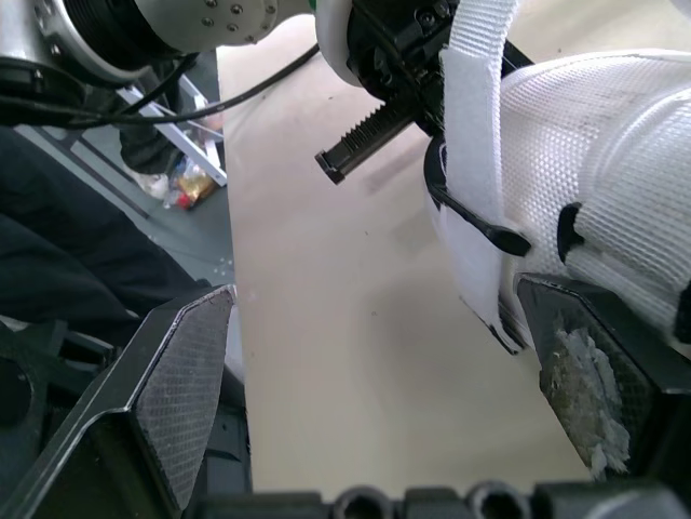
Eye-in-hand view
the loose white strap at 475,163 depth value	10cm
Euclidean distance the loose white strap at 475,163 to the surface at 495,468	9cm
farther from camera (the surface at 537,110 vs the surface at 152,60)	the surface at 152,60
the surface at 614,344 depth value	6cm
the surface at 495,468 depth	13cm
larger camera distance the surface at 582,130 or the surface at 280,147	the surface at 280,147
